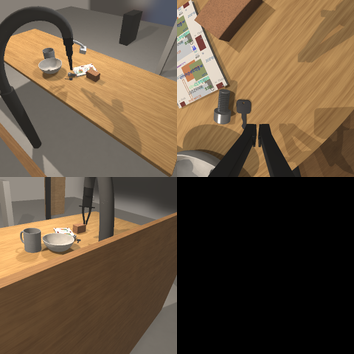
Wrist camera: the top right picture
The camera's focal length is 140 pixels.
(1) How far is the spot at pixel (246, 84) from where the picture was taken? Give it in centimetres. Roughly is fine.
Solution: 25
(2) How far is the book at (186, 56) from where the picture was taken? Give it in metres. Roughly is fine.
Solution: 0.23
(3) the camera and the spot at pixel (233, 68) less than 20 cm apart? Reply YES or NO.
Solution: NO
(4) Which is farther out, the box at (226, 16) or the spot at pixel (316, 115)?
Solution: spot at pixel (316, 115)
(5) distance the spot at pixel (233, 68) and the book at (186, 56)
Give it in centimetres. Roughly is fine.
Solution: 9
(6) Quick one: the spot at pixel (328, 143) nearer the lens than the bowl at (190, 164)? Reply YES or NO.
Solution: NO
